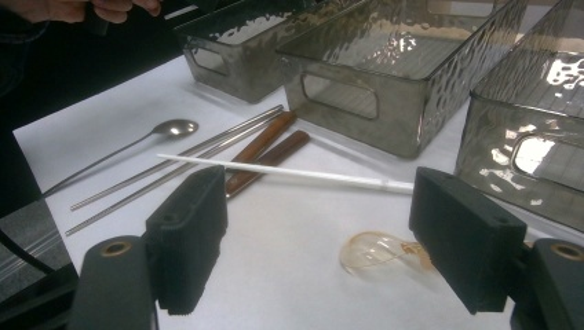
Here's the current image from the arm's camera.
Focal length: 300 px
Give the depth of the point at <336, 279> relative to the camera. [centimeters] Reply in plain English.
The estimated depth of the point at <336, 279> from the camera is 19.1 cm.
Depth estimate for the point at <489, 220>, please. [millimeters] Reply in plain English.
From the lens, the point at <489, 220> is about 68 mm away.
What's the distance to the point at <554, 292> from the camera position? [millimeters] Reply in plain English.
The depth of the point at <554, 292> is 53 mm.
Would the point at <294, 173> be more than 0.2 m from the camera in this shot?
yes
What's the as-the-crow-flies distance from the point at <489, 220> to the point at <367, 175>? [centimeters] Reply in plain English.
The direct distance between the point at <489, 220> and the point at <367, 175> works out to 18.8 cm.
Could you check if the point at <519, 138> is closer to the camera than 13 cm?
no
